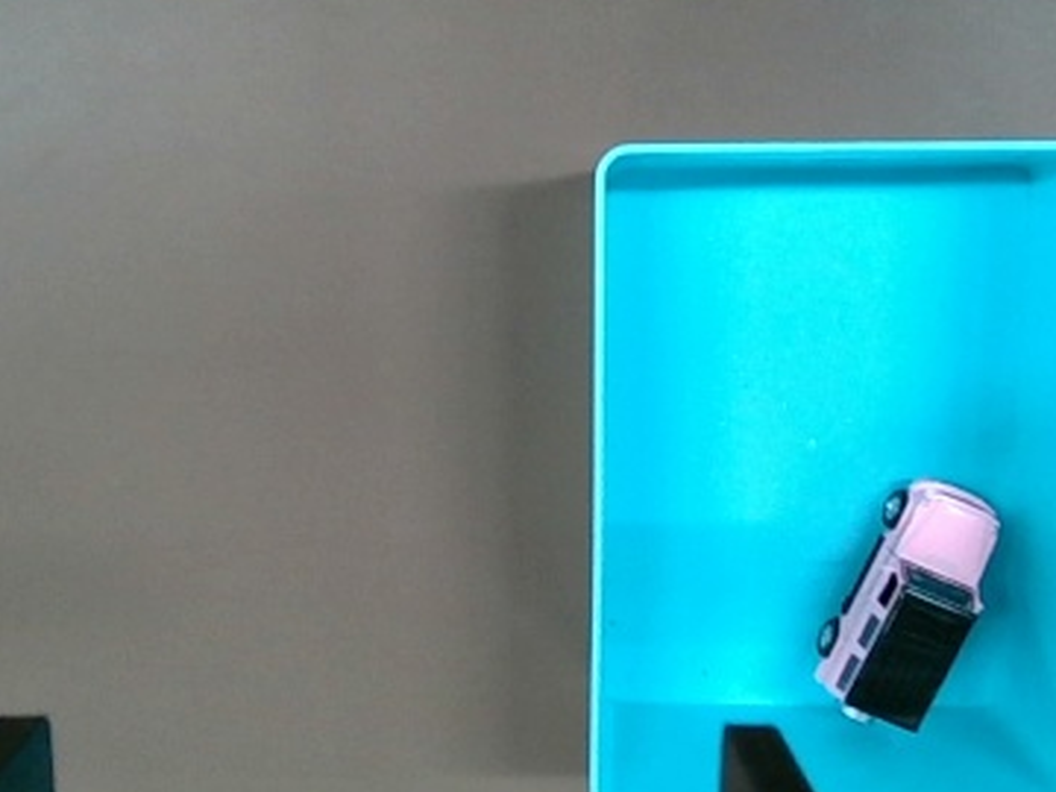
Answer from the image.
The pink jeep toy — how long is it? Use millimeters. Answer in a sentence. It's 128 mm long.
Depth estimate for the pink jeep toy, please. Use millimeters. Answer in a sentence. I'd estimate 564 mm.
